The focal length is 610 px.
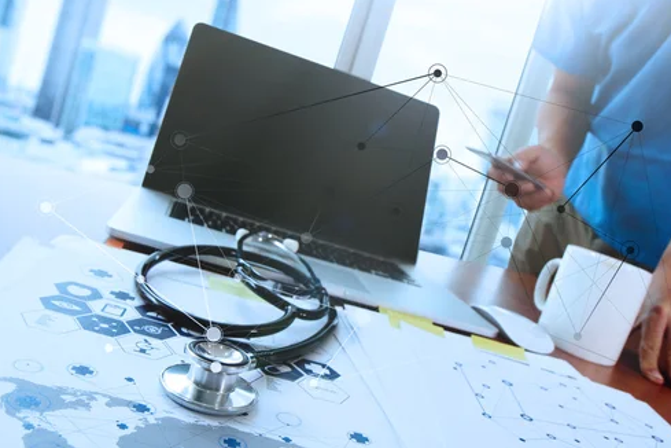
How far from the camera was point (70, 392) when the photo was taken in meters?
0.22

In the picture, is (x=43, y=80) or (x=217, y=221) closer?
(x=217, y=221)

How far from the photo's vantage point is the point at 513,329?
509 millimetres

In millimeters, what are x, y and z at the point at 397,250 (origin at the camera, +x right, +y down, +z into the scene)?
(54, 24, 541)

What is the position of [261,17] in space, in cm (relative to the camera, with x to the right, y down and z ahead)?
(-7, -20, 61)

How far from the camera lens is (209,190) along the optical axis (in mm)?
456

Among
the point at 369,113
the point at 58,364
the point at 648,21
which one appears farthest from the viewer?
the point at 648,21

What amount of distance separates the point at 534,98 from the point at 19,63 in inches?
26.7

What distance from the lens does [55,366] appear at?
23cm

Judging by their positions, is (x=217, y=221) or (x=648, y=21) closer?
(x=217, y=221)

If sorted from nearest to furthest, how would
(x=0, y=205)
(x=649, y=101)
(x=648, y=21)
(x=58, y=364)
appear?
(x=58, y=364)
(x=0, y=205)
(x=649, y=101)
(x=648, y=21)

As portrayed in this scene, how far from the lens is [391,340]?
39 centimetres

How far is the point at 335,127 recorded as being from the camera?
0.50 metres

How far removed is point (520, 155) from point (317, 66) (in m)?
0.18

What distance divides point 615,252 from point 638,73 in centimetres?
27

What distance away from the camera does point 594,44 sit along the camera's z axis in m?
0.62

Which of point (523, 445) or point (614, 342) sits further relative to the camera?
point (614, 342)

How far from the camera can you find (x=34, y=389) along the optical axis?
0.21 meters

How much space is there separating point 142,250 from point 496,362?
0.84 ft

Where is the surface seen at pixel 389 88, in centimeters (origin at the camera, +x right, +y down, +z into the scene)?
(4, -11, 48)

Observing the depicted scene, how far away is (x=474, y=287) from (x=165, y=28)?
0.55 metres

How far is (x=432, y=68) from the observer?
44cm

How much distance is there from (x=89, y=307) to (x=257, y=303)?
4.2 inches
